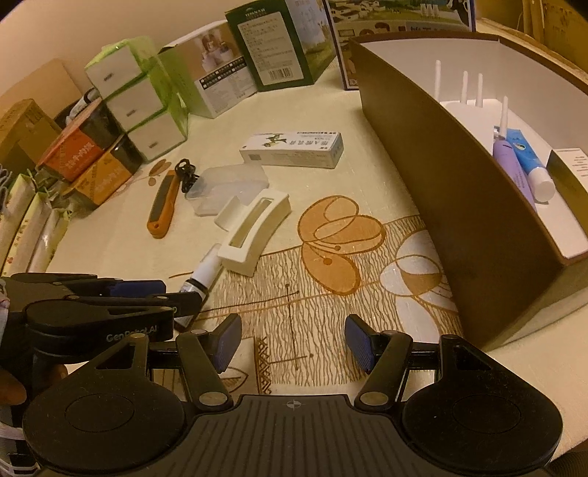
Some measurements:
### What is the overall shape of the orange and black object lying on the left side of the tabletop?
It is long and narrow, with rounded ends.

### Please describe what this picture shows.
The picture shows a black gripper and a black device above a light tabletop with a printed floral pattern, on which several packages, small items and a large open box are placed.

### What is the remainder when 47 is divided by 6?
The remainder is 5.

### hey which is further back, the brown box near 459,205 or pixel 117,288
Pixel 117,288

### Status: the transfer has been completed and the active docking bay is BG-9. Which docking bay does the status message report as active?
The active docking bay is BG-9.

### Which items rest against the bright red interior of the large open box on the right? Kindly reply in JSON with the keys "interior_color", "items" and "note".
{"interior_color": "white", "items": ["purple tube-like object", "blue and white tube-like object"], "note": "The interior of the box is white, not red."}

